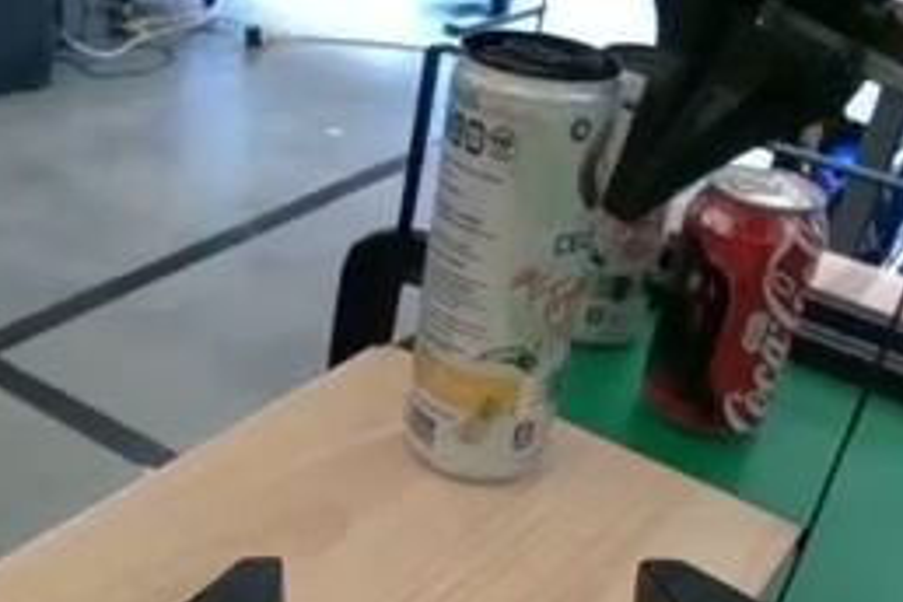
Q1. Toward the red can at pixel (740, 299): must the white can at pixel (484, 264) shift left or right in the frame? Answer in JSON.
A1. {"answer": "right"}

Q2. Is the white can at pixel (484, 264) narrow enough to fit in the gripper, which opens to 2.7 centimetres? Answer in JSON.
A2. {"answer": false}

